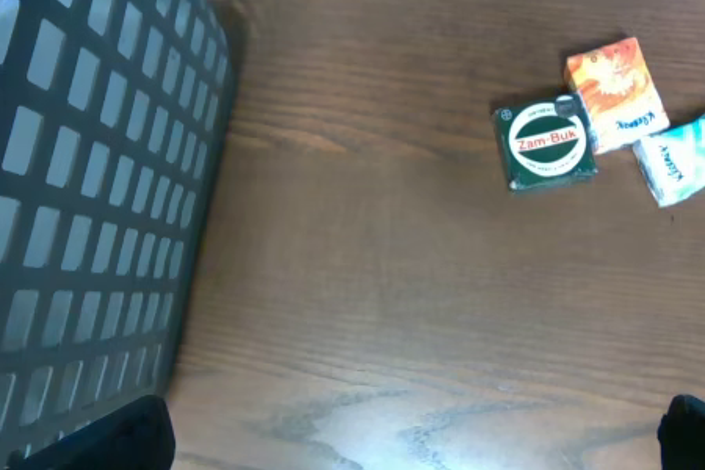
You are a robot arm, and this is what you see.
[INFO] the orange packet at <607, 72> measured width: 4.9 centimeters
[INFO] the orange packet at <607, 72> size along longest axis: 7.4 centimeters
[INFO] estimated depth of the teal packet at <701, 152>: 35.4 centimeters
